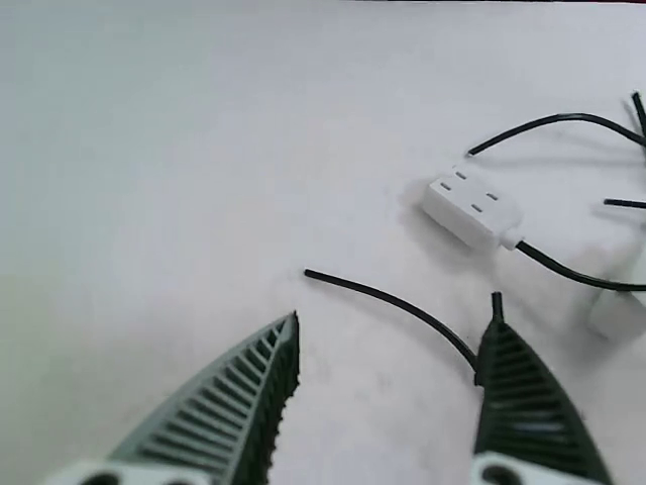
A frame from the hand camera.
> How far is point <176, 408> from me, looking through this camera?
That's 9.0 centimeters.
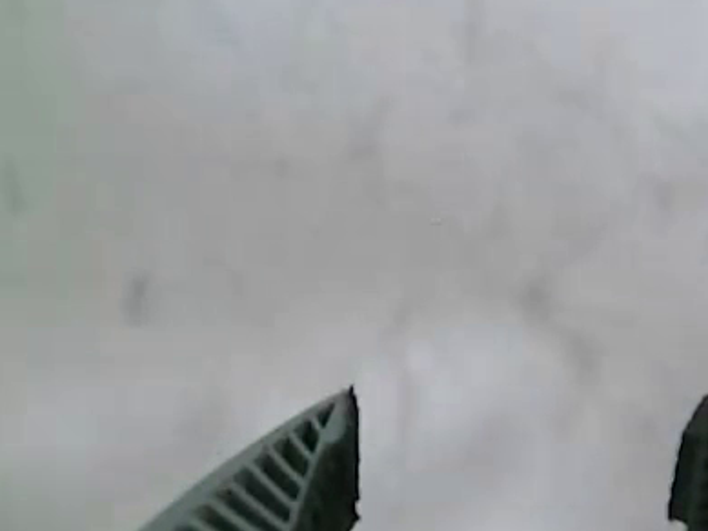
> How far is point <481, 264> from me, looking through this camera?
That's 15.3 centimeters.
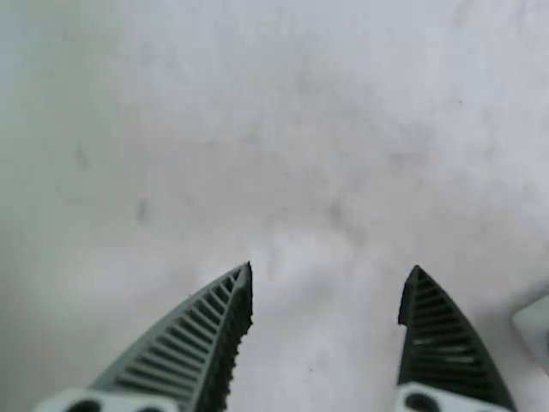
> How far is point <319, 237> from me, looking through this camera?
That's 15.2 centimeters.
